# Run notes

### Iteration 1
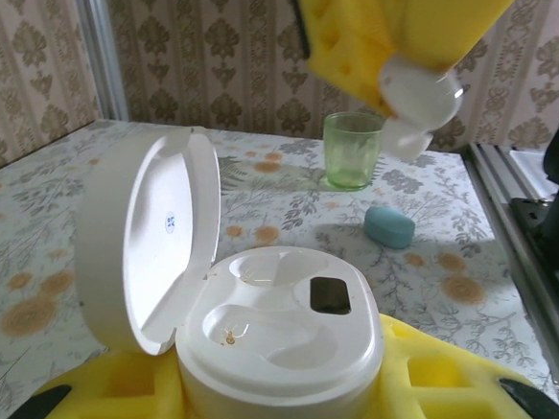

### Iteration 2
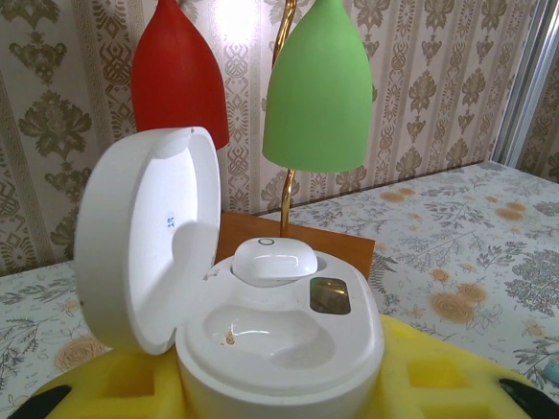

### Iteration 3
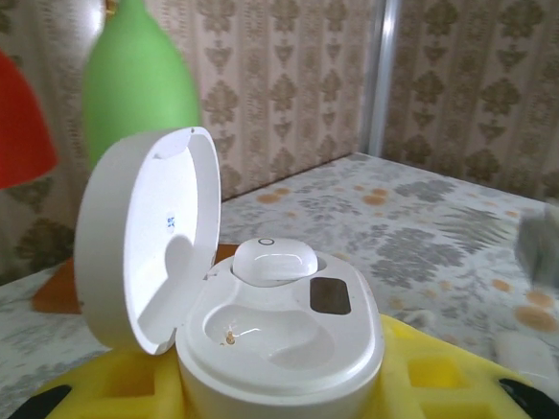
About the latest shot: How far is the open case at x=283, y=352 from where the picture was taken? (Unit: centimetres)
6.6
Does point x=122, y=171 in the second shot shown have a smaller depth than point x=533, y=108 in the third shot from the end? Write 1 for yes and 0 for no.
1
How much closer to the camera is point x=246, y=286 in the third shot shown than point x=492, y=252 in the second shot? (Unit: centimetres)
41.3
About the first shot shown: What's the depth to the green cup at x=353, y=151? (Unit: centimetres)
48.9
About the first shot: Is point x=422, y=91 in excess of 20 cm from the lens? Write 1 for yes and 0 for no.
0
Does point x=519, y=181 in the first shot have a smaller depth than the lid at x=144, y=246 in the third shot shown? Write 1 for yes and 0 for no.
0
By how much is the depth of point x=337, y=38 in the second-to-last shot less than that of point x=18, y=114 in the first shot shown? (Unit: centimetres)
36.2
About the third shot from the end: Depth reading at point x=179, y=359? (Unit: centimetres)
6.3
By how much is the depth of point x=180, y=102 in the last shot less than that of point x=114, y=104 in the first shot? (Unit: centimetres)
54.2
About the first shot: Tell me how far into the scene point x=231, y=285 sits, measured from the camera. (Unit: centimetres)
8.5
